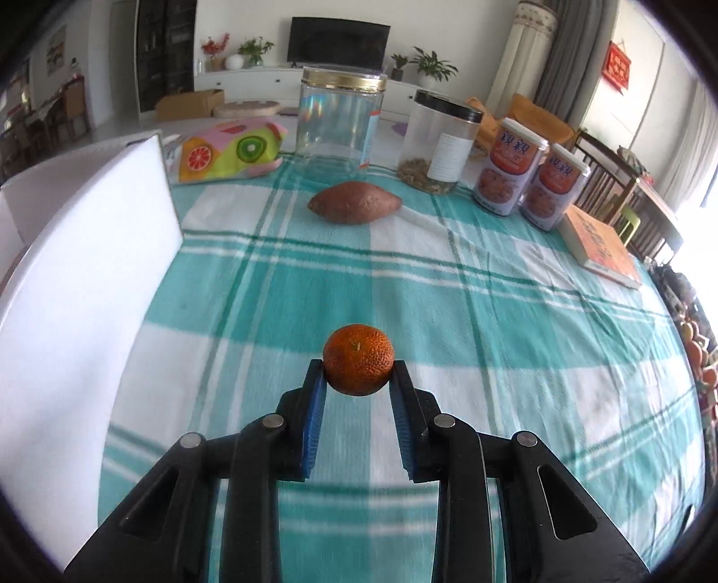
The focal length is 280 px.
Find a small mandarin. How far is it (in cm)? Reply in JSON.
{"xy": [359, 366], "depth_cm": 10.1}
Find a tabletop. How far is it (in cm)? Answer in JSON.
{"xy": [493, 314], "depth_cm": 20.5}
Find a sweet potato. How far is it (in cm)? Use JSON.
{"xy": [354, 203], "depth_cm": 21.5}
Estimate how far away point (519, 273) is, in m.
0.243
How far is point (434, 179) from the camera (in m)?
0.296
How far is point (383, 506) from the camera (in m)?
0.112
